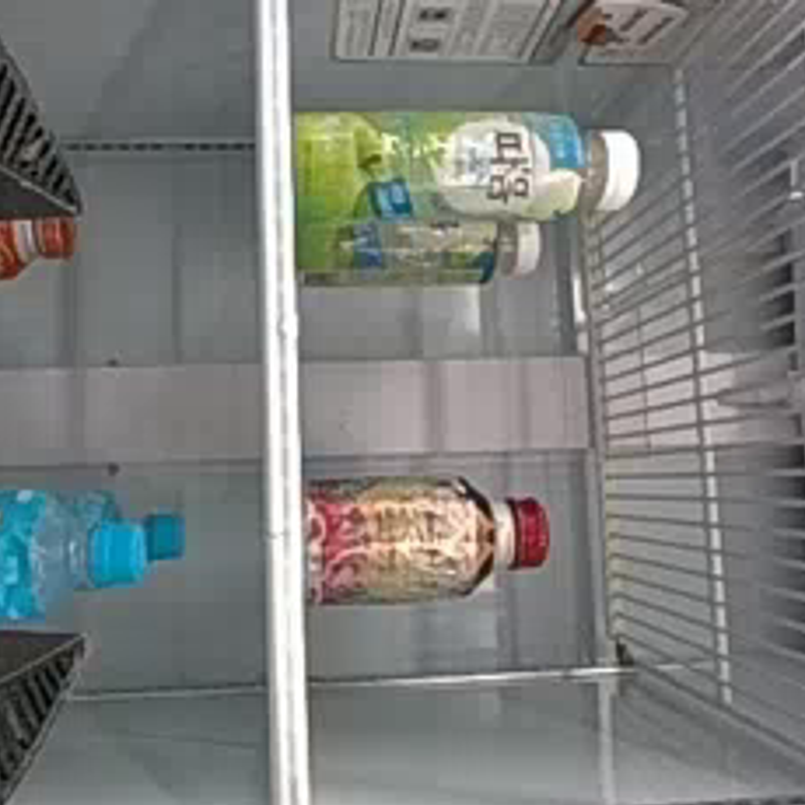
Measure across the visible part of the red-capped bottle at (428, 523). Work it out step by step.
True span ≈ 6.0 cm
Opposite edges: (428, 481), (428, 600)
Span in pixels = 600 − 481 = 119 px
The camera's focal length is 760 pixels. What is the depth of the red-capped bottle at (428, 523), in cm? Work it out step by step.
Depth = focal length × true span / span in pixels = 760 × 6.0 / 119 = 38.3 cm
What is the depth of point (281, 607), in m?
0.320
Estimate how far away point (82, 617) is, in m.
0.653
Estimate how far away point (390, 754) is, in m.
0.468
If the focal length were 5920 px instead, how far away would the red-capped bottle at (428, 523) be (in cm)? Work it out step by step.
Depth = focal length × true span / span in pixels = 5920 × 6.0 / 119 = 298.5 cm
